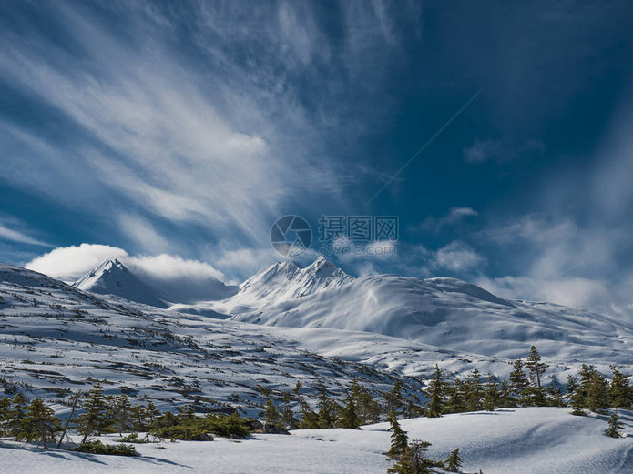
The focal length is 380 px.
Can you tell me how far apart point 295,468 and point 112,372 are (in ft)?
219

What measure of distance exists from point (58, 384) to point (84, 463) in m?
49.1

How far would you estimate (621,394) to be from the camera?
3649 centimetres

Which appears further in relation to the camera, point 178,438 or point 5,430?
point 178,438

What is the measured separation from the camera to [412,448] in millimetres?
15100

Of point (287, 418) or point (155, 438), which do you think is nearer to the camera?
point (155, 438)

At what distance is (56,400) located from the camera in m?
43.3

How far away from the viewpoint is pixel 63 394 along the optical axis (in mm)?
46948

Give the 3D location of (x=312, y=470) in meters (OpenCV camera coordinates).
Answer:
(-0.10, 9.12, 14.96)

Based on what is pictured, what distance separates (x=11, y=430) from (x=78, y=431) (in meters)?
4.04

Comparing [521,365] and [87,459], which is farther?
[521,365]

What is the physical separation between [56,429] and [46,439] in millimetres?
538

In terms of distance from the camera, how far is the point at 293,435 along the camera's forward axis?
2405cm

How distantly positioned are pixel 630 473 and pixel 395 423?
14049mm

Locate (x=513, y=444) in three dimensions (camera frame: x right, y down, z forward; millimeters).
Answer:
(11426, 12045, 21717)

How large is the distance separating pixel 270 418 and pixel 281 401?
34.2 metres

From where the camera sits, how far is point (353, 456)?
18013 mm

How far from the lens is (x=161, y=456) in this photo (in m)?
15.4

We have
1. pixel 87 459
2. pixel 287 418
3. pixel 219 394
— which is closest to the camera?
pixel 87 459

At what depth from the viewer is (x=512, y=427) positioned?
24.2 metres

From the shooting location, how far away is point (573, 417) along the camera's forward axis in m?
27.2

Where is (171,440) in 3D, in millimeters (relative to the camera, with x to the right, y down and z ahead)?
(-6863, 9775, 18733)

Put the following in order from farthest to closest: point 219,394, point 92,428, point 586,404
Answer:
point 219,394
point 586,404
point 92,428
